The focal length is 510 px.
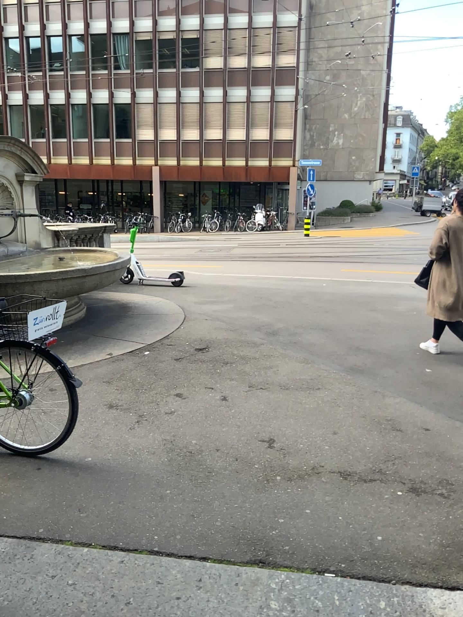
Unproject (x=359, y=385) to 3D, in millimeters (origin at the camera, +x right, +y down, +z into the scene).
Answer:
(1089, 710, 4324)

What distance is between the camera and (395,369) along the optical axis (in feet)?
15.4

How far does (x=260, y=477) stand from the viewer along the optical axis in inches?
112

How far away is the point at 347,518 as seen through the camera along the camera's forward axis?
2.49 meters

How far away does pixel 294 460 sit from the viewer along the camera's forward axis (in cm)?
306

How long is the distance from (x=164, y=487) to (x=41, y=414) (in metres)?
1.28

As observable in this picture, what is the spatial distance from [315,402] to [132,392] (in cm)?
145

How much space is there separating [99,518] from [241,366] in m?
2.49

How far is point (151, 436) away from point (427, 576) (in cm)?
183

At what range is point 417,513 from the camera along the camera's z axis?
8.33ft

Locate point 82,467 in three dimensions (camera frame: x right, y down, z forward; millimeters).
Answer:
(-846, 945, 2912)

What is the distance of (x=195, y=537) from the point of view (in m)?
2.32

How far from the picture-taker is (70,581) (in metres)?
2.05

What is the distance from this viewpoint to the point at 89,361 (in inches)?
188

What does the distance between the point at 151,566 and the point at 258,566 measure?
0.44m

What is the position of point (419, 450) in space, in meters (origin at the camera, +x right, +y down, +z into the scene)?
(1.18, 0.93, 3.19)

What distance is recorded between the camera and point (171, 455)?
3.08 meters
